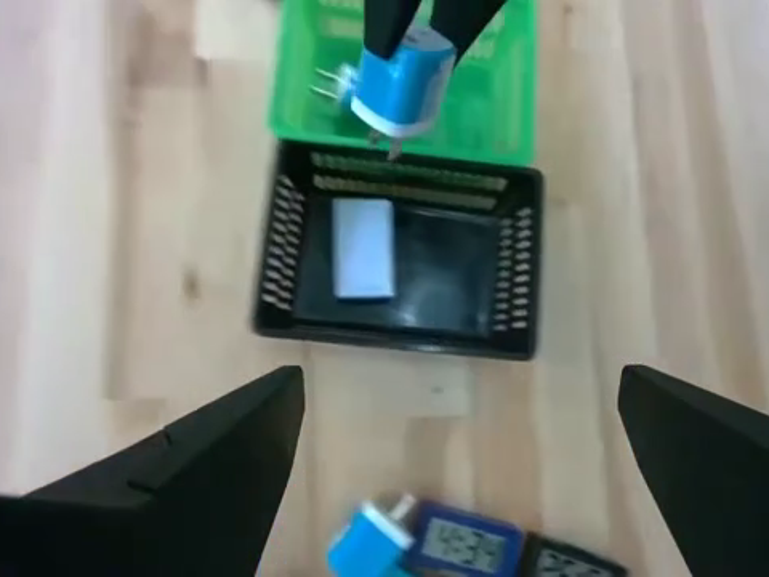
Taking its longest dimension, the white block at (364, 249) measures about 6.3 cm.
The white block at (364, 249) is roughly 3.7 cm across.
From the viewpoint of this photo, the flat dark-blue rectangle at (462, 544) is 30.6 cm away.
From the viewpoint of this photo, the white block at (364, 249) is 32.0 cm away.
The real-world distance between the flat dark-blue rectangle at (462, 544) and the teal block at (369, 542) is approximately 6.0 cm.
